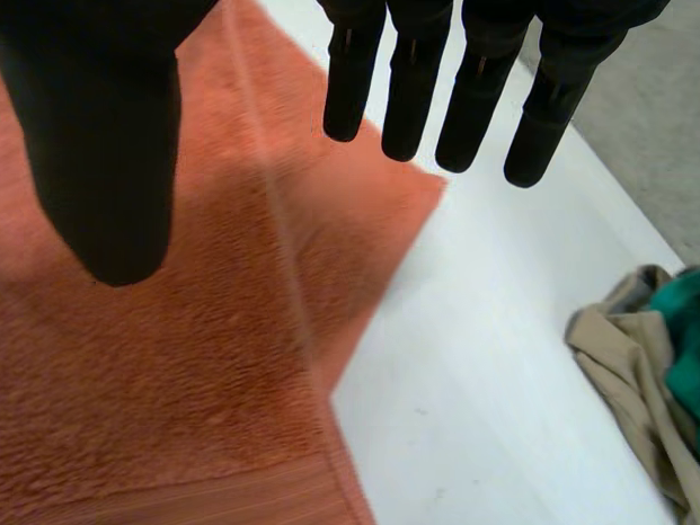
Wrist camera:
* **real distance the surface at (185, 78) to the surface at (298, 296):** 13.0 cm
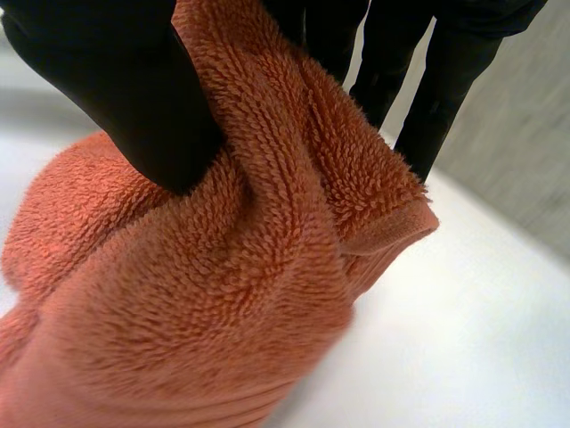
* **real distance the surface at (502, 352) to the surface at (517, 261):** 23.4 cm
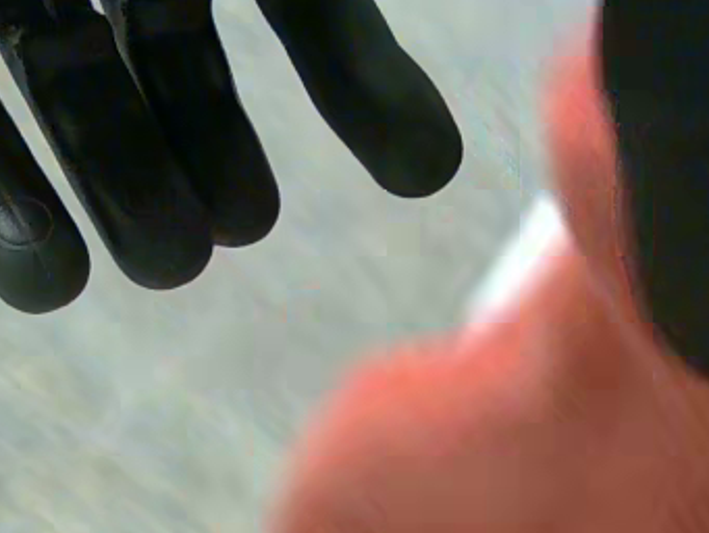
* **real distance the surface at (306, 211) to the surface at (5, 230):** 33.5 cm
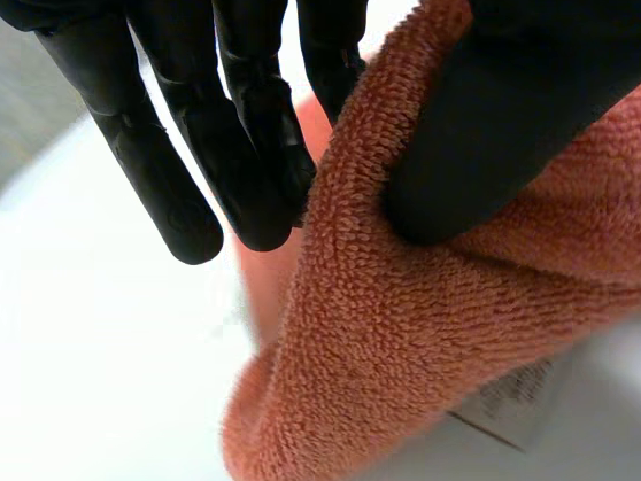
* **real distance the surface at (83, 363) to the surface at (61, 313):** 6.7 cm
